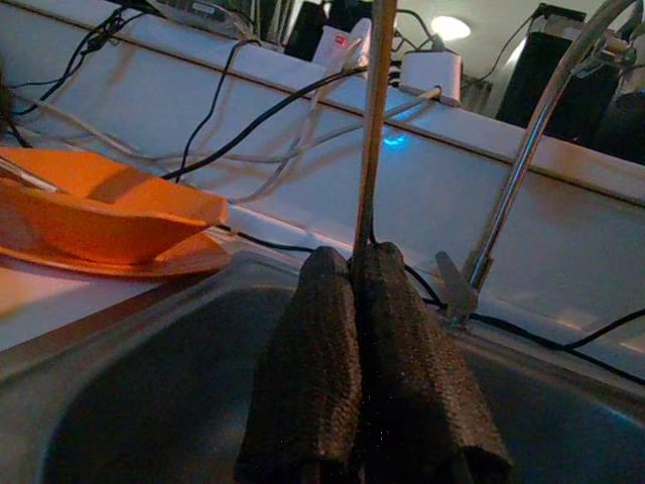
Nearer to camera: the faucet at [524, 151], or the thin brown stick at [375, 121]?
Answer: thin brown stick
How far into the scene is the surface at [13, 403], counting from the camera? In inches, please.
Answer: 6.4
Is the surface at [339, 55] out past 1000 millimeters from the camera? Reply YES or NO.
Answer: NO.
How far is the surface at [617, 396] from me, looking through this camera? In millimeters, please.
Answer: 391
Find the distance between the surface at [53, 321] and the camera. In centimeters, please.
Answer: 22.7
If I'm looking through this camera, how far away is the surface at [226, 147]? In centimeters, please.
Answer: 44.0
